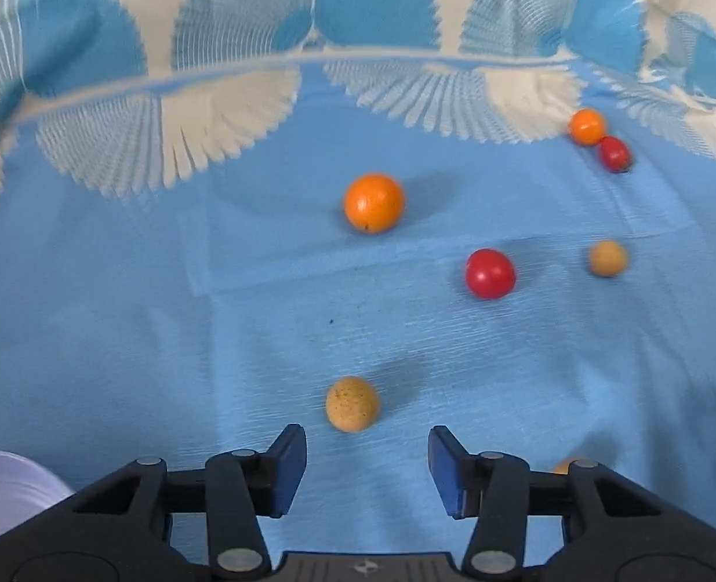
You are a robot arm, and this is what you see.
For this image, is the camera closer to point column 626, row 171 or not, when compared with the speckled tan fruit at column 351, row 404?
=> No
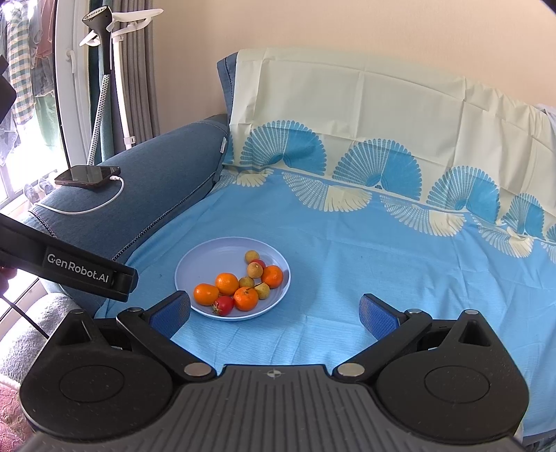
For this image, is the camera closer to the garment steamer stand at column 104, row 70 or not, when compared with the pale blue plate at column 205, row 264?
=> No
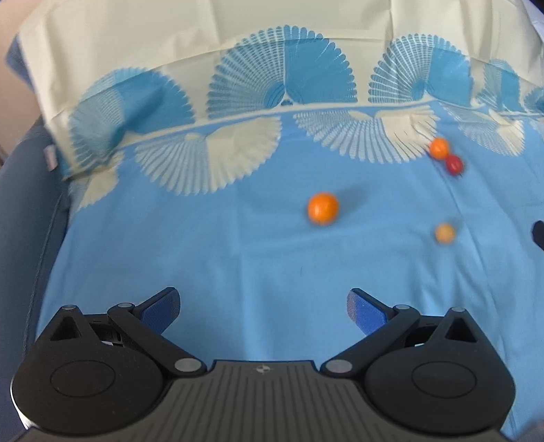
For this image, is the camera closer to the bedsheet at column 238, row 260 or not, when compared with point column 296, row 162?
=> Yes
